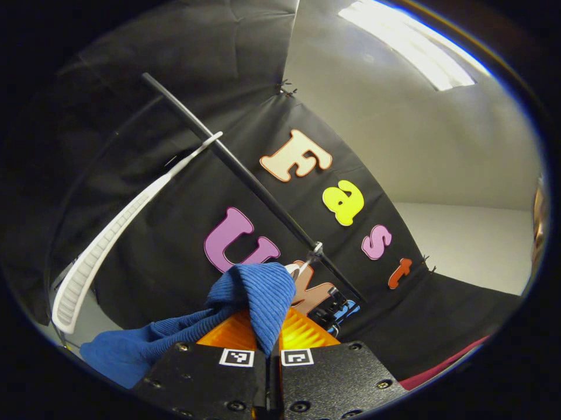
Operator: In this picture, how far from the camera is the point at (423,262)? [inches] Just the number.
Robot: 39.7
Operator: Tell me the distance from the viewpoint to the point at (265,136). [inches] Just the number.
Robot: 36.9
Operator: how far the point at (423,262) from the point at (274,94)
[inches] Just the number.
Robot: 66.0
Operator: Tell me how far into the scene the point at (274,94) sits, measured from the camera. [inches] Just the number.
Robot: 40.2
